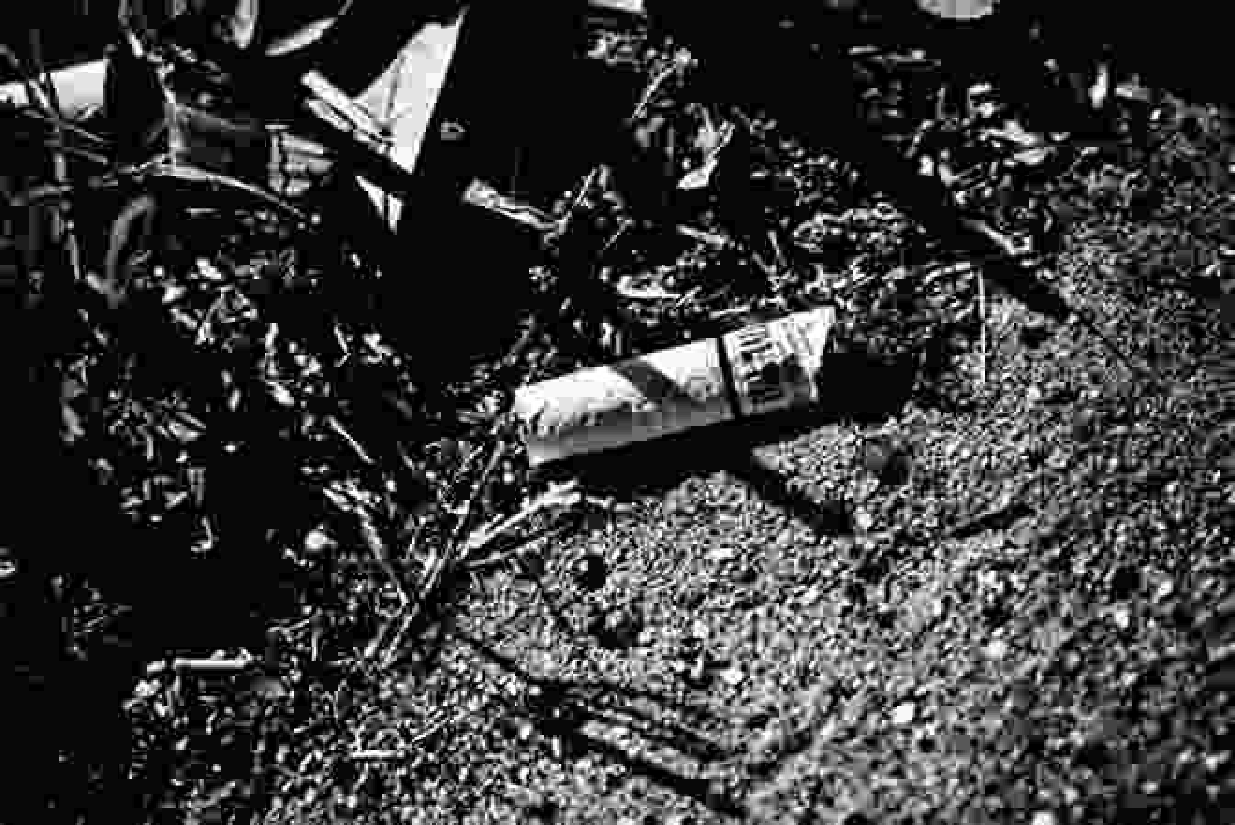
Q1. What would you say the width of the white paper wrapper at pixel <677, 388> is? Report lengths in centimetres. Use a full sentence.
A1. The breadth of the white paper wrapper at pixel <677, 388> is about 2.1 cm.

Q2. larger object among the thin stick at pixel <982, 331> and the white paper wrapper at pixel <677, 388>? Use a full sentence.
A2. Looking at the thin stick at pixel <982, 331> and the white paper wrapper at pixel <677, 388>, the one that is larger in reality is the white paper wrapper.

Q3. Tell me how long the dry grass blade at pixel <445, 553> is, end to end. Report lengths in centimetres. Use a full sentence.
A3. The length of the dry grass blade at pixel <445, 553> is about 6.8 cm.

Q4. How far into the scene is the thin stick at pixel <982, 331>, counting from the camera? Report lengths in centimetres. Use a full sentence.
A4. The thin stick at pixel <982, 331> is at a depth of 43.2 cm.

